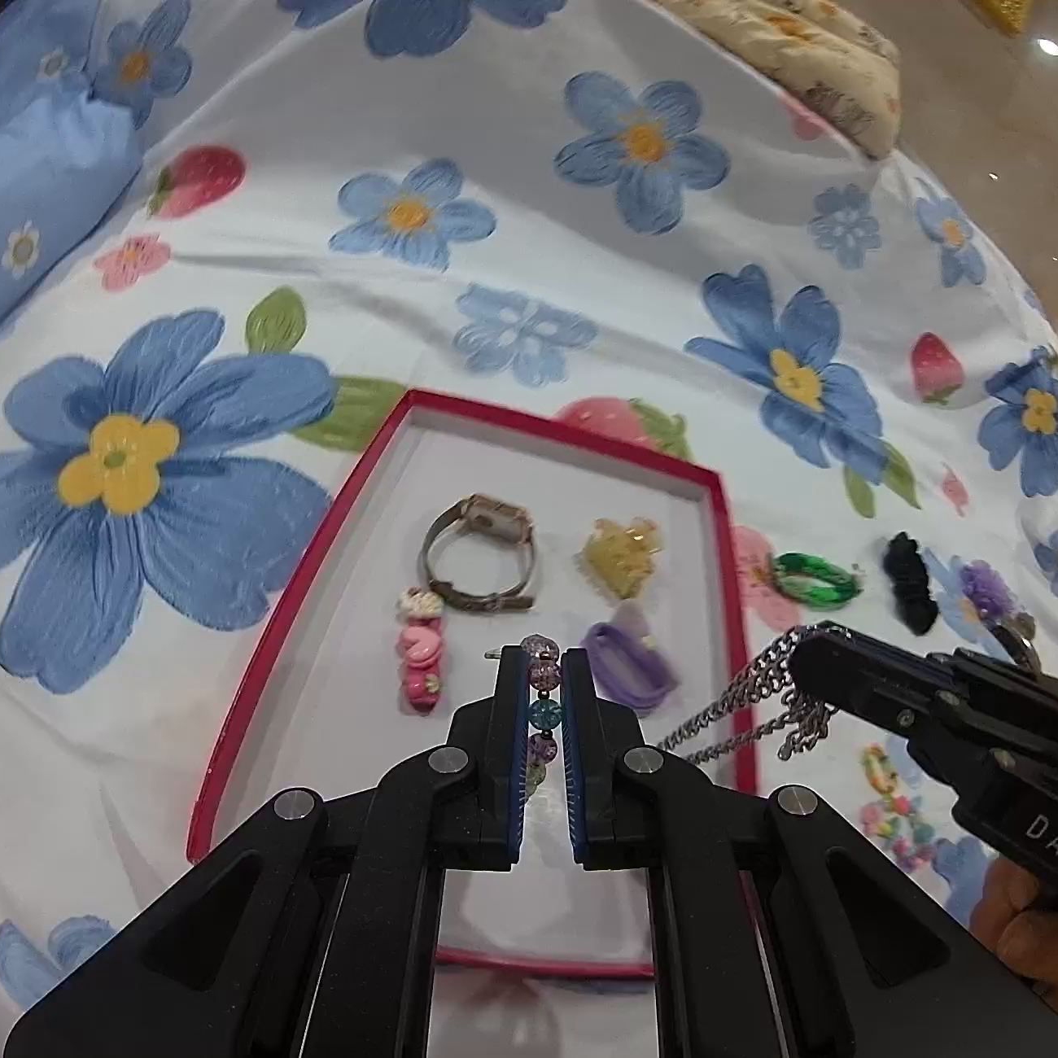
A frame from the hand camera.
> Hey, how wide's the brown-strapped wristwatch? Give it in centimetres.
6.1
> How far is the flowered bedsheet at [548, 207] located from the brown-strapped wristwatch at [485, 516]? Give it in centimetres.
32.3
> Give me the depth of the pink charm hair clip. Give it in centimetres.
22.5
